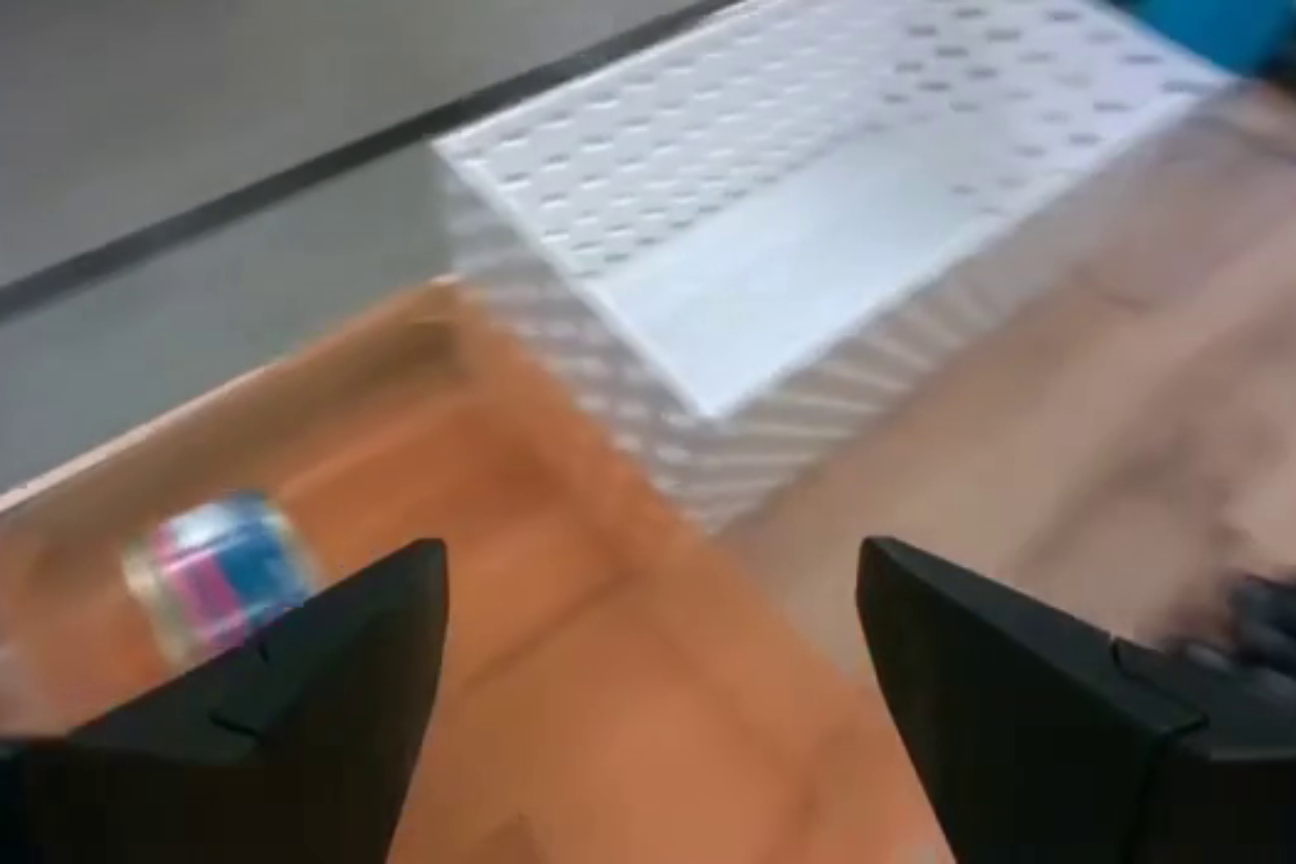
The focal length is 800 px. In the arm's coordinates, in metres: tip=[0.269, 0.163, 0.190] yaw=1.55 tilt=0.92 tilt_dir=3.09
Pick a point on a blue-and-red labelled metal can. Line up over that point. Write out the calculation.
Blue-and-red labelled metal can: at (220, 566)
Spot straight below the gripper: (592, 793)
Error right in the image ~ -0.114 m
Error up in the image ~ 0.051 m
Image right, in the arm's axes = (cos(yaw), sin(yaw)) = (cos(1.55), sin(1.55)) = (0.021, 1.000)
Image up, in the arm's axes = (-sin(yaw), cos(yaw)) = (-1.000, 0.021)
Move = error right * image right + error up * image up = -0.114 * (0.021, 1.000) + 0.051 * (-1.000, 0.021) = (-0.053, -0.113) m
New position = tip + move = (0.269, 0.163) + (-0.053, -0.113) = (0.216, 0.050) m
Distance to move = sqrt((-0.053)**2 + (-0.113)**2) = 0.125 m
Lined up before moving (within 0.02 m)? 0.125 >= 0.02, so no
